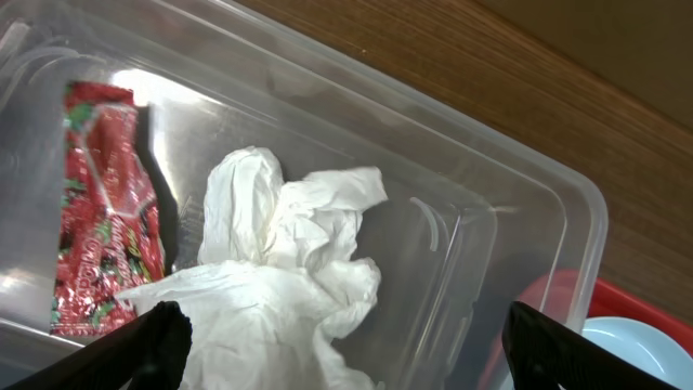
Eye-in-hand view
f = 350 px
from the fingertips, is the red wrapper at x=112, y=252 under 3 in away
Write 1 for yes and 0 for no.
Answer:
0
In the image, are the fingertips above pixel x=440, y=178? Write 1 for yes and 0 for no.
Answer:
0
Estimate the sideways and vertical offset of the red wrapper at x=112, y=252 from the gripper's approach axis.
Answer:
left: 5.1 in / down: 1.6 in
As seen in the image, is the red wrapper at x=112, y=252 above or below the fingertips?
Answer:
above
